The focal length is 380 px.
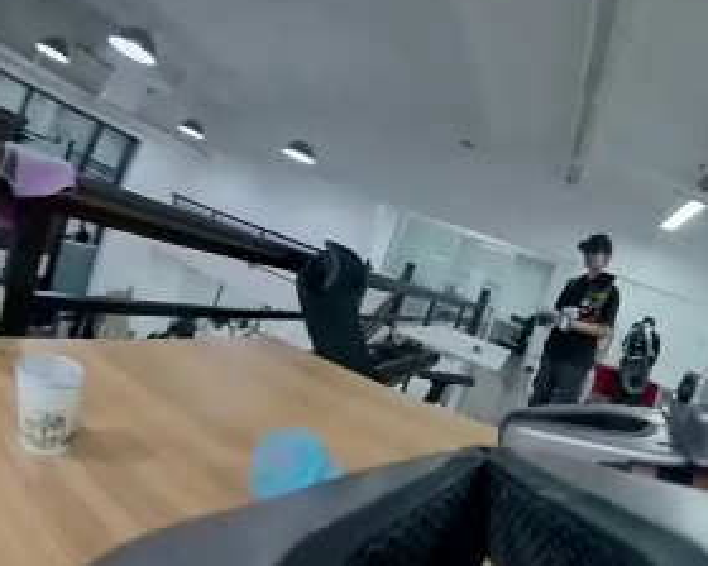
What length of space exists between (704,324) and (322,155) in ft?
21.526

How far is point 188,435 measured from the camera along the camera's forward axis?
0.541 metres

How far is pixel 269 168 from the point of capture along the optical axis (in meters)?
6.642

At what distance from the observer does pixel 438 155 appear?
5553 millimetres

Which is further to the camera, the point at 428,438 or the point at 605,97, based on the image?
the point at 605,97

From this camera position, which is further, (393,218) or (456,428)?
(393,218)

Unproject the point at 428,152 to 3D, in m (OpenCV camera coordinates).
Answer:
(1.080, -2.012, 5.609)

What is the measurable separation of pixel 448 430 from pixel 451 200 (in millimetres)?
5065

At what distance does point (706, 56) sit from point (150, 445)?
3.627 m

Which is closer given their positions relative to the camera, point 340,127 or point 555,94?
point 555,94

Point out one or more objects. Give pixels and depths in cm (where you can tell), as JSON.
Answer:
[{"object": "crumpled light blue wad", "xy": [297, 461], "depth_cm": 48.2}, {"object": "person", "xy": [585, 314]}, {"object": "small paper cup", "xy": [49, 400]}]

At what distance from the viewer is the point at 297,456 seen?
0.487 meters

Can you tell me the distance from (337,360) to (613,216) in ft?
16.766

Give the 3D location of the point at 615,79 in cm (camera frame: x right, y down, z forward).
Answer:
(225.4, -188.1, 260.6)

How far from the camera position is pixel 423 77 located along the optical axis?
406.0 centimetres

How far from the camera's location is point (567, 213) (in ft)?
15.866

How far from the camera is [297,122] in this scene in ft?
21.208

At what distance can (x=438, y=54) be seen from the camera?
3.541 metres
